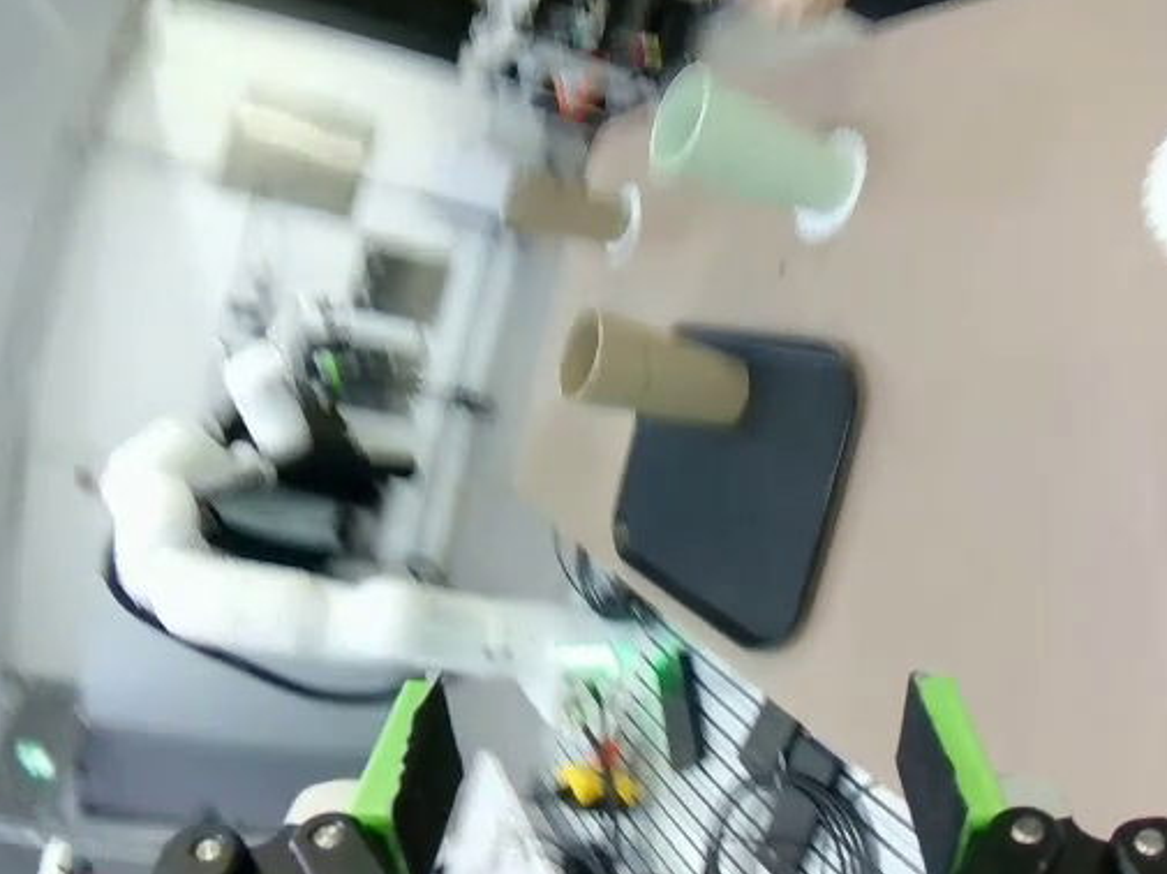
Is the tan cup at (620, 361) narrow enough relative to a 34 mm gripper opening?
Answer: No
Ignoring horizontal offset, is the tan cup at (620, 361) down or up from the mint cup at (717, 137) in the frame?
Answer: down
